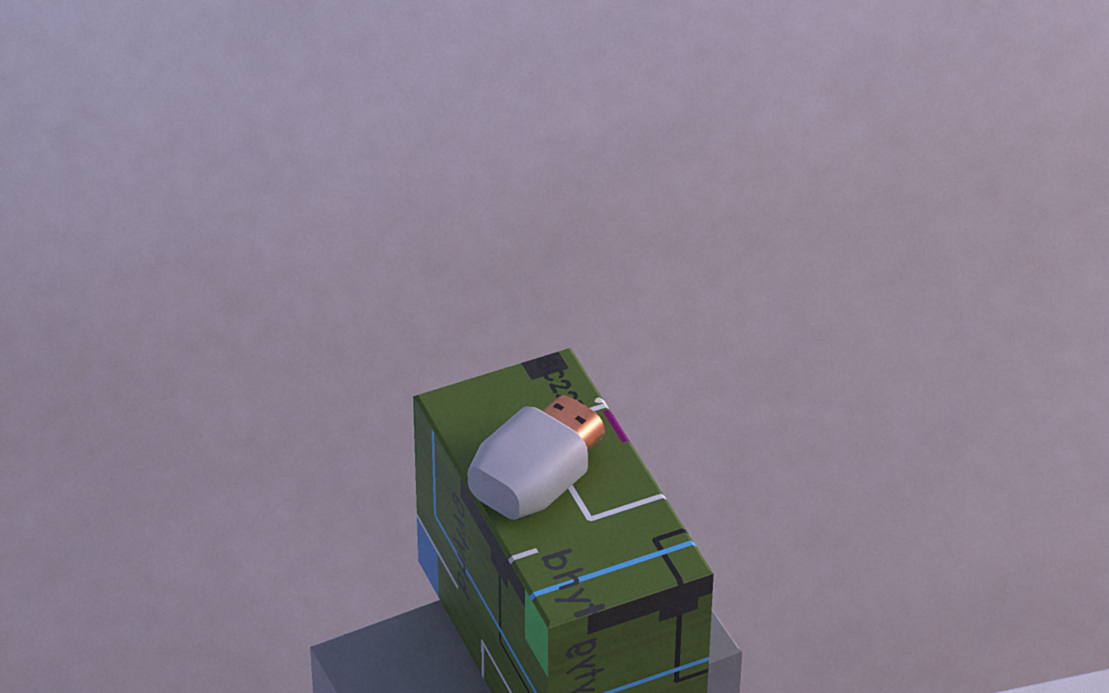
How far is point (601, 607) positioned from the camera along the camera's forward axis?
0.676m

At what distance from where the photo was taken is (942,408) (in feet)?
3.990

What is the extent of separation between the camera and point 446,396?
715 mm

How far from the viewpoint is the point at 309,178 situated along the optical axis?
1068 millimetres

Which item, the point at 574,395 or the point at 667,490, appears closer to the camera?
the point at 574,395

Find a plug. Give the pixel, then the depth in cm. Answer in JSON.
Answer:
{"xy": [535, 457], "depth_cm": 68.7}

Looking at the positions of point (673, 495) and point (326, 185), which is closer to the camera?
point (326, 185)

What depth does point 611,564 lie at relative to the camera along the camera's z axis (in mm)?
683

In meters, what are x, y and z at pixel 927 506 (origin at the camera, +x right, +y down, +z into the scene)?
(0.129, 0.055, 1.250)

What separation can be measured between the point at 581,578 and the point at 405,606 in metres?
0.537

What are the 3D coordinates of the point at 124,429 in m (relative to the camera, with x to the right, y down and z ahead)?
(-0.134, 0.026, 1.120)

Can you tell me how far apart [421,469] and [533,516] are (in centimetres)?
4.2

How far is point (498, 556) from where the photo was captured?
2.266ft

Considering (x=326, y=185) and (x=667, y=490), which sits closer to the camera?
(x=326, y=185)

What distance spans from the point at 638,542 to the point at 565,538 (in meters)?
0.014

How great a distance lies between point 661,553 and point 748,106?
1.401ft

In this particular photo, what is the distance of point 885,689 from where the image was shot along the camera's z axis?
1.316 m

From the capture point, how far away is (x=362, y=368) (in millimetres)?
1130
